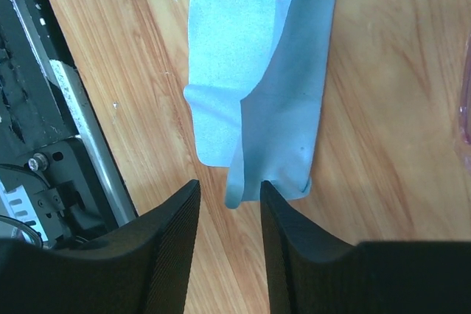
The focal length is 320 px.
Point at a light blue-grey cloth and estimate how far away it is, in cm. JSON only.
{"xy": [260, 12], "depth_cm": 15.4}
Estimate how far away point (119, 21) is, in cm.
18.5
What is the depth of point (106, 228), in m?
0.231
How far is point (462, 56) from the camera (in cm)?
13.0
